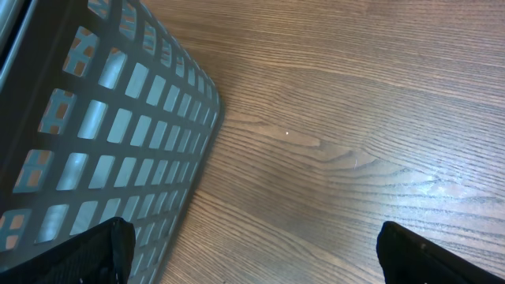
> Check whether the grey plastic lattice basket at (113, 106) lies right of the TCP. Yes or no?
No
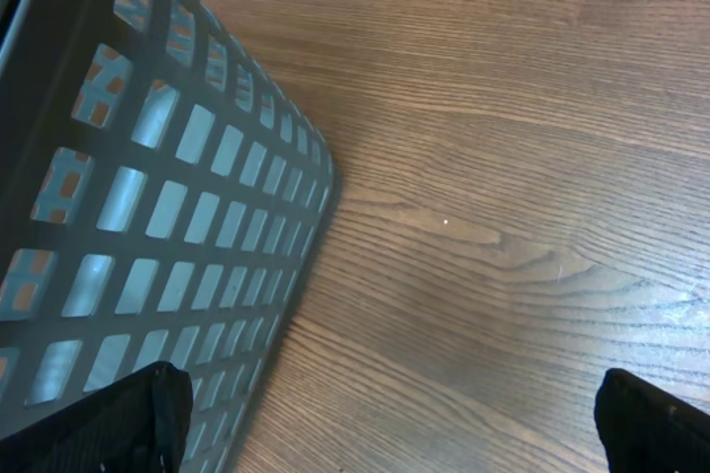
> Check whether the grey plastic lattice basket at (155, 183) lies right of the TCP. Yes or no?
No
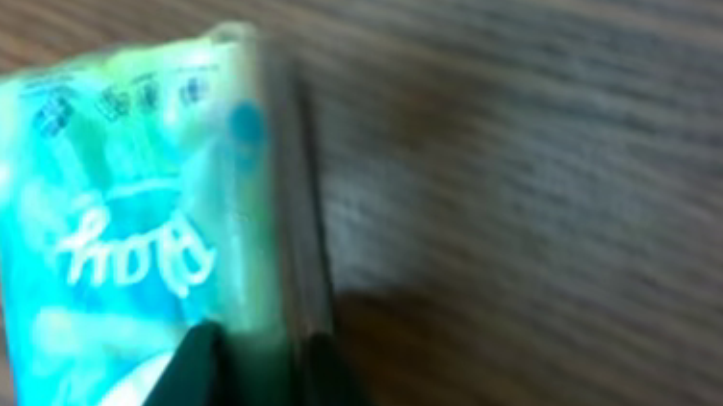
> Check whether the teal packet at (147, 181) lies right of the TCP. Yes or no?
No
